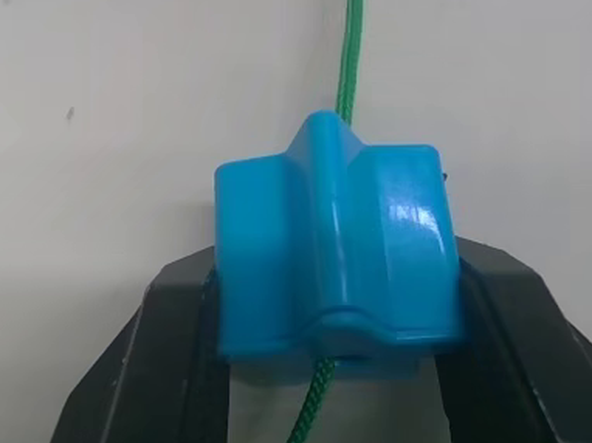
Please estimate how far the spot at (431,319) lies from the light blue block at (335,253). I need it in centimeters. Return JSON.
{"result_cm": 1.5}
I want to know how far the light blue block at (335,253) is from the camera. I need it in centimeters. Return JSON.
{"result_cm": 7.5}
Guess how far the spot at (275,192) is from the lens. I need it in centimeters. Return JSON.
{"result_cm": 8.7}
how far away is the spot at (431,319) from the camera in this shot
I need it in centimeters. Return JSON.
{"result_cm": 7.7}
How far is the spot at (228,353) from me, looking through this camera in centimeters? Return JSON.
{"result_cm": 8.0}
